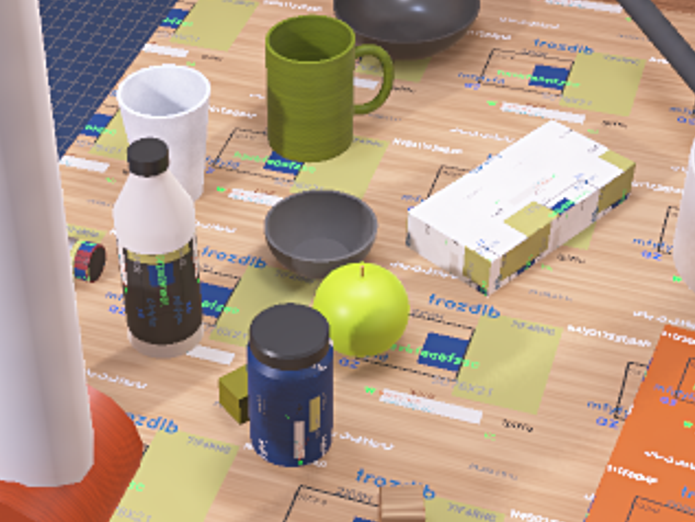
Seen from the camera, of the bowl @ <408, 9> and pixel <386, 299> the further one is the bowl @ <408, 9>.
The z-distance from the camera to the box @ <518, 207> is 1.2 meters.
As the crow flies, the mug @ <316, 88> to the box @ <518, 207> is 0.2 meters.
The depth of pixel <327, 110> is 1.3 meters.
